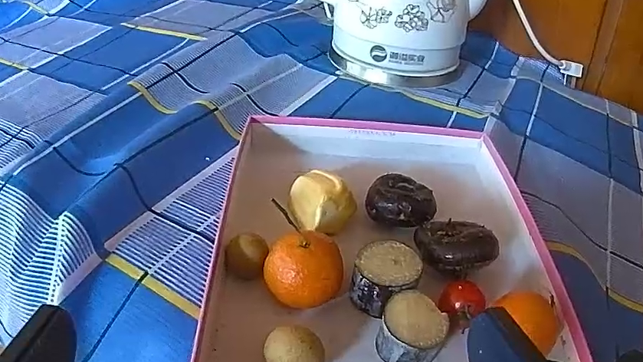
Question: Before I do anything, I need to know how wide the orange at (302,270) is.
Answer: About 4.1 centimetres, judging by the image.

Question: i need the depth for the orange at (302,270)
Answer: The camera is 22.8 centimetres from the orange at (302,270).

